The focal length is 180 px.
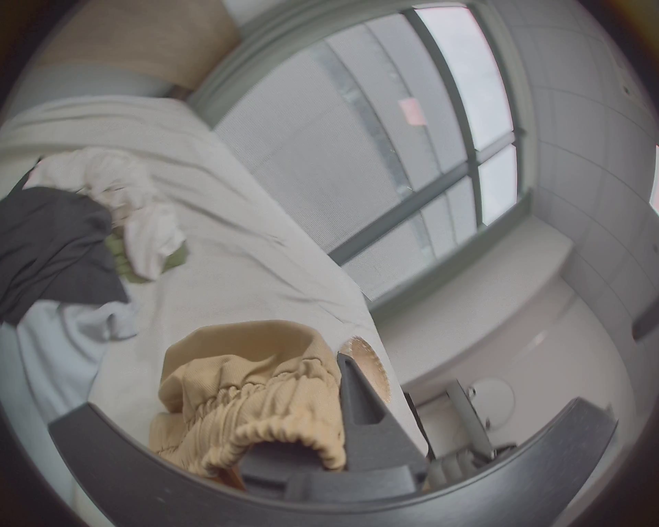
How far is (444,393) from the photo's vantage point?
1516 millimetres

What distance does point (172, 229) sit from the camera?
271 millimetres

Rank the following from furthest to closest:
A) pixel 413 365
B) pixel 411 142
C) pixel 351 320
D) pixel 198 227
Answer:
pixel 413 365 > pixel 411 142 > pixel 351 320 > pixel 198 227

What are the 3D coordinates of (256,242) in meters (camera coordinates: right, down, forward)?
(-0.249, -0.074, 0.587)

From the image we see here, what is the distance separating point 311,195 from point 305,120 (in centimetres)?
51.6

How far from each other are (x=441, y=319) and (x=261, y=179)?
6.937 feet

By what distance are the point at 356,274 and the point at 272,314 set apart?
1285 millimetres

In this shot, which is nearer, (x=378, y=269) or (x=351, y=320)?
(x=351, y=320)

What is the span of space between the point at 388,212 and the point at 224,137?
1.358 m

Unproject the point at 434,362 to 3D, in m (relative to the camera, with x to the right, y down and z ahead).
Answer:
(1.053, 0.982, 1.473)

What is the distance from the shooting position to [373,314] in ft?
6.162

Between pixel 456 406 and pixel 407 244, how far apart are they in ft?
6.111

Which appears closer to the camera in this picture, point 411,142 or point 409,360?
point 411,142

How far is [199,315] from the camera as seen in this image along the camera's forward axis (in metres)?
0.274

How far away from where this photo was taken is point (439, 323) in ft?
5.440

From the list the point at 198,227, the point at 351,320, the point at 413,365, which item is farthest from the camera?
the point at 413,365

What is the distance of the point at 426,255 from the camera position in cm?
170.0

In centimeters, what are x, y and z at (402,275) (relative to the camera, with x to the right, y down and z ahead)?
(77.0, 12.0, 178.9)

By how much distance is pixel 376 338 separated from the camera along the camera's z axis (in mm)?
1164

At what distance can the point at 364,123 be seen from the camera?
3.286 feet

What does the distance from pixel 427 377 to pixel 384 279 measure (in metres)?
1.290

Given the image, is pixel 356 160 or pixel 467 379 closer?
pixel 356 160

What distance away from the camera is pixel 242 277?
432 millimetres
